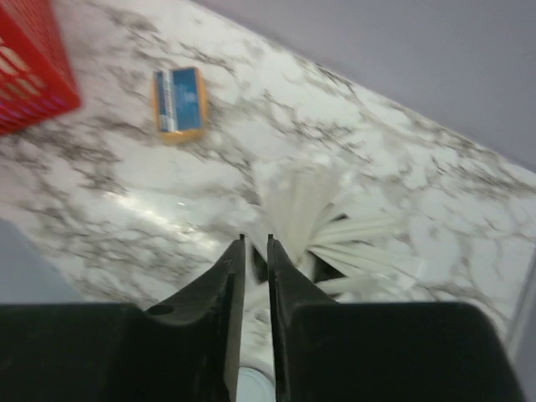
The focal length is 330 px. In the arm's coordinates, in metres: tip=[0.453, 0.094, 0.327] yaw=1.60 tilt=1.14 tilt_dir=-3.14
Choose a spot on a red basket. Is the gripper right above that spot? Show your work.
Red basket: pixel (38, 87)
Spot straight below the gripper: (256, 269)
Gap right in the picture ≈ -0.278 m
Gap up in the picture ≈ 0.233 m
Picture right, in the arm's axes = (cos(yaw), sin(yaw)) = (cos(1.60), sin(1.60)) = (-0.029, 1.000)
Picture up, in the arm's axes = (-sin(yaw), cos(yaw)) = (-1.000, -0.029)
Move = gap right · picture right + gap up · picture up = -0.278 · (-0.029, 1.000) + 0.233 · (-1.000, -0.029) = (-0.225, -0.285) m
New position = tip + move = (0.453, 0.094) + (-0.225, -0.285) = (0.228, -0.191) m
Length of the move = √((-0.225)² + (-0.285)²) = 0.363 m
Lined up (within 0.02 m)? 0.363 ≥ 0.02, so no
